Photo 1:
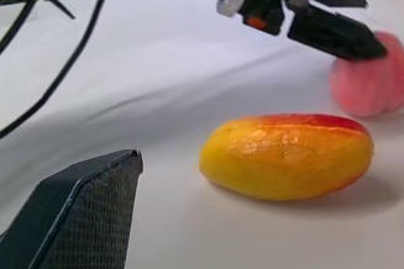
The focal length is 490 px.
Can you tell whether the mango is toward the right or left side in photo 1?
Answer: Right
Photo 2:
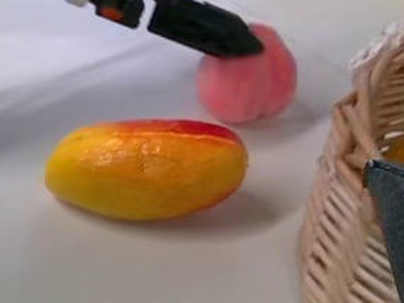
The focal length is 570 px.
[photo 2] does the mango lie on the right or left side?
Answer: Left
